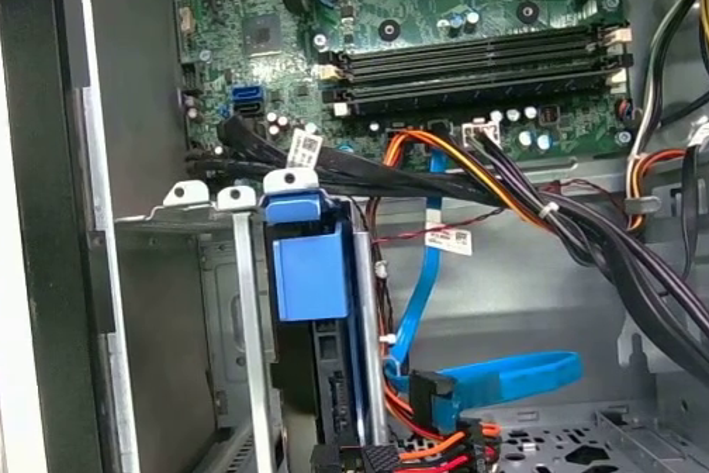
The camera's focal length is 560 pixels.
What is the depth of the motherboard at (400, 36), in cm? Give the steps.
Physical span ≈ 23.9 cm
Opposite edges: (180, 36), (628, 36)
Span in the image = 628 - 180 = 448 px
Depth = focal length * physical span / span in the image = 560 * 23.9 / 448 = 29.9 cm
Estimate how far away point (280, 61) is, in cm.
31.5
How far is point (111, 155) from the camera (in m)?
0.215
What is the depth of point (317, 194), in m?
0.176
